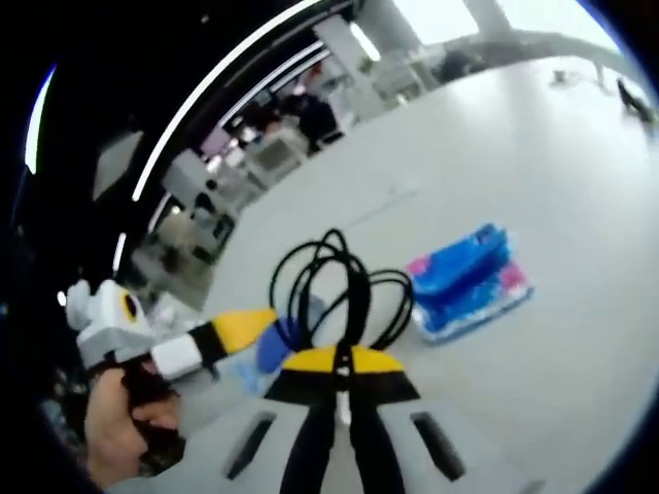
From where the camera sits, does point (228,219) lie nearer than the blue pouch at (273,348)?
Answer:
no
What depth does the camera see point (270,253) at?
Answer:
55.2 cm
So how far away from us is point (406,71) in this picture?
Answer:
206.0 cm
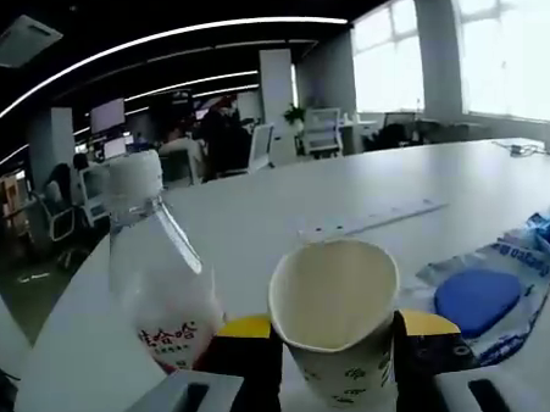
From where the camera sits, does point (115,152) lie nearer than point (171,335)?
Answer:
no
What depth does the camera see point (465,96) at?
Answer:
199.3 cm
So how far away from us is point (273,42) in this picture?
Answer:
474.3 cm
